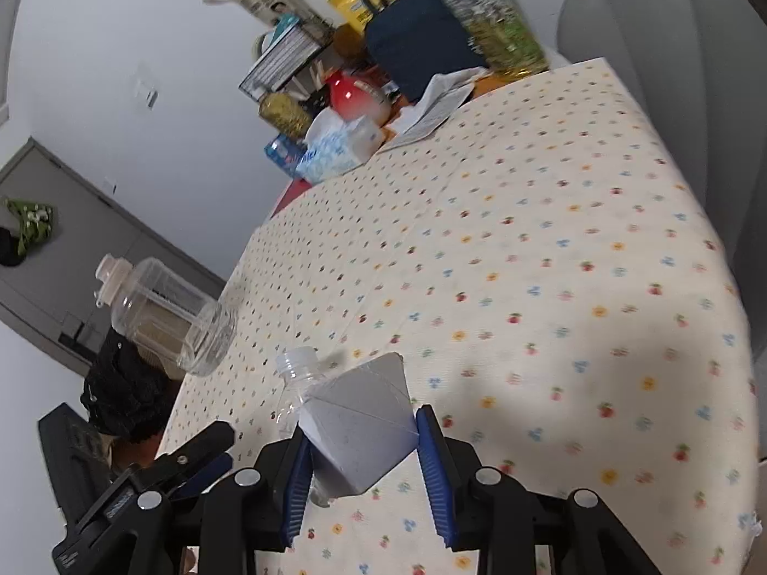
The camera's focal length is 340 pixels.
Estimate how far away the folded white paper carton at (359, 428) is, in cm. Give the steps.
Physical span ≈ 3.8 cm
Edge pixels: (345, 372), (374, 485)
Span in the image = √((374 - 345)² + (485 - 372)²) = 117 px
Depth = focal length · physical span / span in the image = 340 · 3.8 / 117 = 11.0 cm
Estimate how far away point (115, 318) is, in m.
0.37
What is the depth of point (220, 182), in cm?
118.8
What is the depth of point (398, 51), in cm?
40.7
